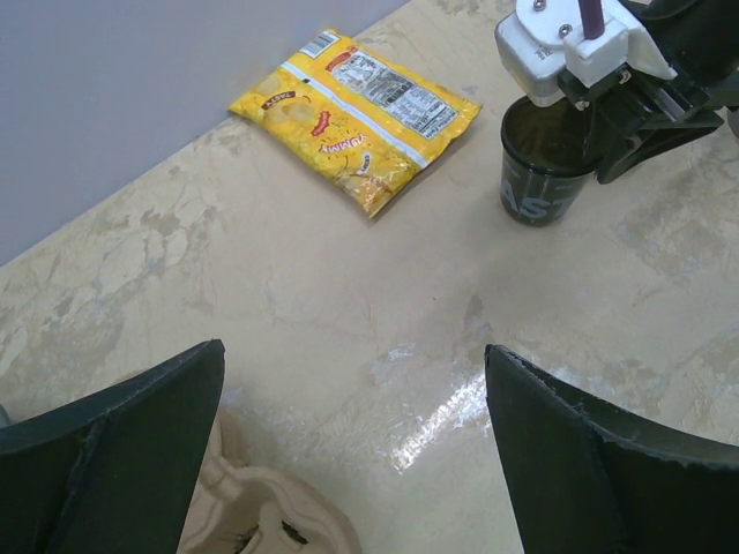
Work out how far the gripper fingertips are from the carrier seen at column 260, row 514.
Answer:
0.22 m
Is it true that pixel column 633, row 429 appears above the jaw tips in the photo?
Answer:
no
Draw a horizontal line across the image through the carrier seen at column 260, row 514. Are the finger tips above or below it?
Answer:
above
